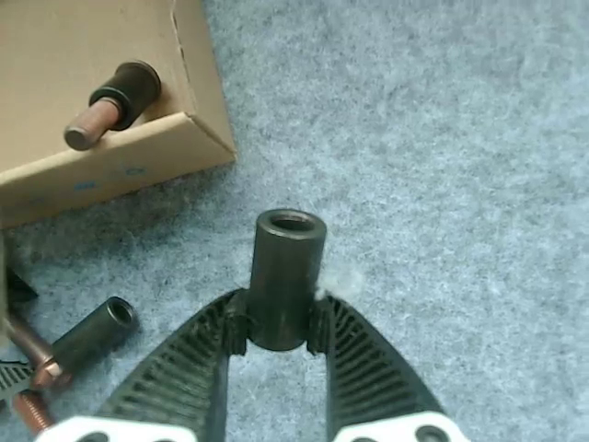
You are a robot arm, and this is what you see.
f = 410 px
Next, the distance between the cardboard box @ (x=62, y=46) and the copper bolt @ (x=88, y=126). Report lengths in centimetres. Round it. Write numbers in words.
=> Eleven centimetres.
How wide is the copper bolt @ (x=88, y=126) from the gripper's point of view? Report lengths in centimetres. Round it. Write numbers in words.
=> One centimetre.
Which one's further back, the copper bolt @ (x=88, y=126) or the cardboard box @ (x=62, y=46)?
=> The cardboard box.
